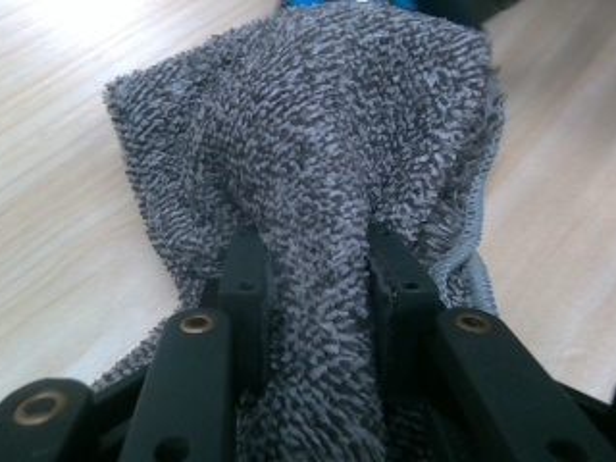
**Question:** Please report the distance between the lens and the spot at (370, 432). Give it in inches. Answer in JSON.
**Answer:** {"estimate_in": 2.8}

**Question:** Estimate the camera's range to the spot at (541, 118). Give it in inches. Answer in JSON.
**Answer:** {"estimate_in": 6.1}

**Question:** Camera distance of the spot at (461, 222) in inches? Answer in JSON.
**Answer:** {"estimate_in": 3.9}

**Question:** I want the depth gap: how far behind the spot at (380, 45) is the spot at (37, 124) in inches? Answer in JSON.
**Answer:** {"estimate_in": 1.5}

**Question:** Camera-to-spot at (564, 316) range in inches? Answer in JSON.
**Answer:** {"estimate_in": 5.0}

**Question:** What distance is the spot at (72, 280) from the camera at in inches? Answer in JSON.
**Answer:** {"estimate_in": 4.5}

